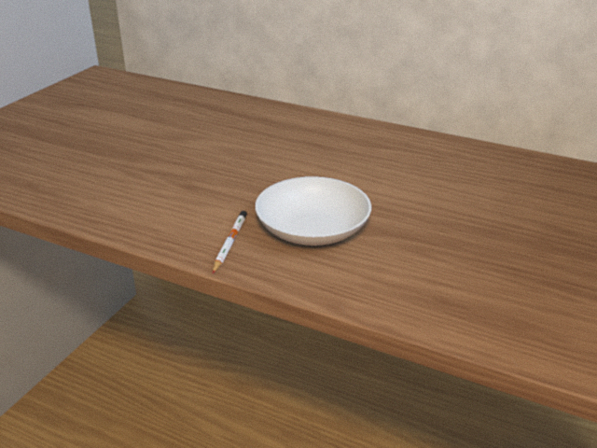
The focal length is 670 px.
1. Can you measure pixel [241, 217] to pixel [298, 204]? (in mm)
~87 millimeters.
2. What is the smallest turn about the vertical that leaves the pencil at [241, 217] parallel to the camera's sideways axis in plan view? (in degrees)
~78 degrees.
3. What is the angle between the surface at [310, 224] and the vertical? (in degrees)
~90 degrees.
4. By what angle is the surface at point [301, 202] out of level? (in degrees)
~33 degrees.
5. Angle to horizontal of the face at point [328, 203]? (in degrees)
~32 degrees.
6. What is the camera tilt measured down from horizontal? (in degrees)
~33 degrees.
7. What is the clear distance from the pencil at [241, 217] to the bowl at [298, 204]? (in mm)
~30 millimeters.
